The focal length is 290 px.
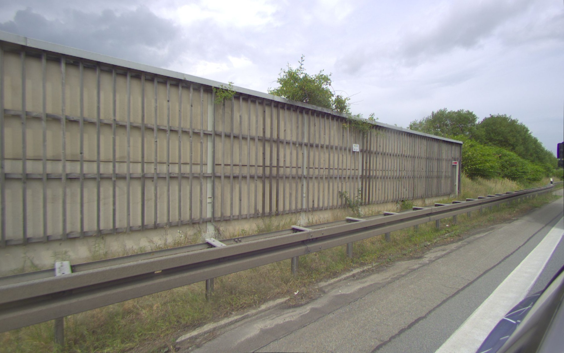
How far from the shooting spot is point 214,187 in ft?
17.7

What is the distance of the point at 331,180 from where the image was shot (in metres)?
7.85

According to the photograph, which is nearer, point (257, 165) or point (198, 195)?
point (198, 195)

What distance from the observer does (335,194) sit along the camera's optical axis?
26.2 ft

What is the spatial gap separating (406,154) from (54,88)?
1012 centimetres

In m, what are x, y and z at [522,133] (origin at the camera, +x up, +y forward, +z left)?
(5.81, 44.63, -37.37)

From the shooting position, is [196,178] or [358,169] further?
[358,169]

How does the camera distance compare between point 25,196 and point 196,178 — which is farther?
point 196,178

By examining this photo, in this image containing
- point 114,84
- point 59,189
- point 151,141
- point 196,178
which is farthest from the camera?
point 196,178

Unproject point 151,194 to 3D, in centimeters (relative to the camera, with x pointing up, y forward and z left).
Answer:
(-33, 477, 208)

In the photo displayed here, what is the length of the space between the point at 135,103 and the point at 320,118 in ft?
14.2

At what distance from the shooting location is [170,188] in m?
4.98

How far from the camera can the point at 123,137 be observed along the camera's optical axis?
449cm

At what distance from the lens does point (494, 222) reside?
8979 millimetres

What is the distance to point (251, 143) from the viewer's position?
606 centimetres

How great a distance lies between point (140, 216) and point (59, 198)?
108 centimetres

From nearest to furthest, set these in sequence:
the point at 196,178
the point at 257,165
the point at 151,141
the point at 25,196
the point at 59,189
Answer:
the point at 25,196
the point at 59,189
the point at 151,141
the point at 196,178
the point at 257,165

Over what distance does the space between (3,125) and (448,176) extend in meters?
15.1

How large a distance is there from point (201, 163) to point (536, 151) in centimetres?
7043

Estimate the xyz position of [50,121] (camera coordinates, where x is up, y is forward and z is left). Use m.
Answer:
(0.66, 3.91, 3.05)

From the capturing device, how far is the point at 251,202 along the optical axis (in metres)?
6.06

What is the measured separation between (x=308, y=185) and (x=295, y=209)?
0.69m

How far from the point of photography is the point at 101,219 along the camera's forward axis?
14.1 ft
